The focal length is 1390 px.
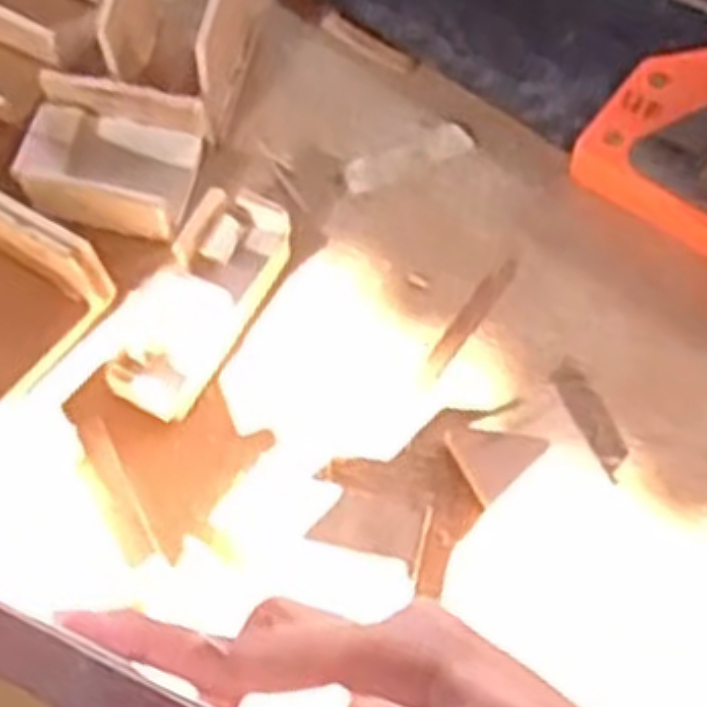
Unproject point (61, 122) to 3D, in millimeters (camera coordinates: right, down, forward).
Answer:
(-135, -106, 656)

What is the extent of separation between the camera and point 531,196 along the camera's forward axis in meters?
0.66

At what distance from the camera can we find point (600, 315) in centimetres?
63.9

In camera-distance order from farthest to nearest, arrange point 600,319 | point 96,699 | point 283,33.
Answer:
point 283,33 > point 600,319 > point 96,699

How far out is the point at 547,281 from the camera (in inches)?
25.32

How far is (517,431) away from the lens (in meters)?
0.60

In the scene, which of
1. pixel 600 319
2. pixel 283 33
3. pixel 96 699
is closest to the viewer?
pixel 96 699

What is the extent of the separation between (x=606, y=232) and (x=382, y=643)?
15.53 inches

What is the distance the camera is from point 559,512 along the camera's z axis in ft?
1.96

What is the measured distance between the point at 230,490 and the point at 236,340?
6.8 centimetres

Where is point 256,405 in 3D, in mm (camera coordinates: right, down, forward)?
(-43, 23, 622)

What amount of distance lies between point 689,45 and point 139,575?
14.07 inches

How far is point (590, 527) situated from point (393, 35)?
0.861 feet

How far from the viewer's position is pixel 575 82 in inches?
26.60

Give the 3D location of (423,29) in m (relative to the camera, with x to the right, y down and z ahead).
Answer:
(0.033, -0.155, 0.698)

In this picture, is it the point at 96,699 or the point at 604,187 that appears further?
the point at 604,187

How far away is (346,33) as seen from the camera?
0.70 metres

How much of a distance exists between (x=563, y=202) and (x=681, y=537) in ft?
0.55

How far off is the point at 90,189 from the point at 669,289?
268 mm

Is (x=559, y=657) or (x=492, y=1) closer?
(x=559, y=657)

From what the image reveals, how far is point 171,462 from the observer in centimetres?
60.9

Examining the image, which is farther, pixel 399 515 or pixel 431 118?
pixel 431 118

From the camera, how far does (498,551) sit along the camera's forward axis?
59.0 centimetres
